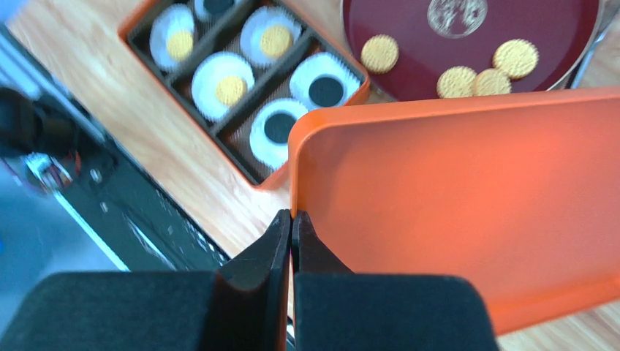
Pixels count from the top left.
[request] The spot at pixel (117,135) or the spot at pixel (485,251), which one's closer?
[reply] The spot at pixel (485,251)
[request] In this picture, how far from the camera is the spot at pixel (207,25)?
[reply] 18.4 inches
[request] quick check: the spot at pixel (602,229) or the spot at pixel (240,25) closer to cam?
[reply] The spot at pixel (602,229)
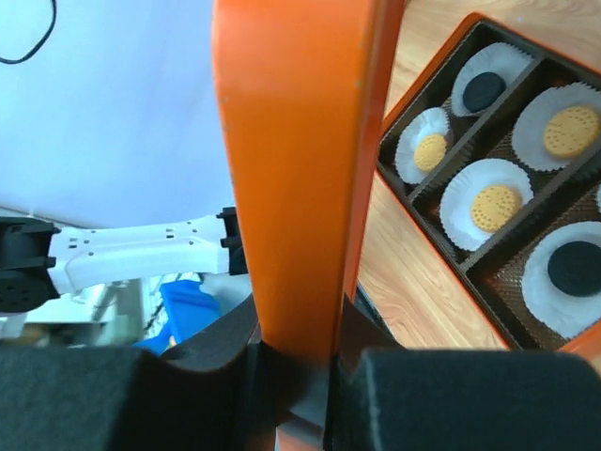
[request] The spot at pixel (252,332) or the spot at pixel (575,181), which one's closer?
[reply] The spot at pixel (252,332)
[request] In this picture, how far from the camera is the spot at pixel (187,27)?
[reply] 25.5 inches
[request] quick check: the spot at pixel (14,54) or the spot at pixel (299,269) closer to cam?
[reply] The spot at pixel (299,269)
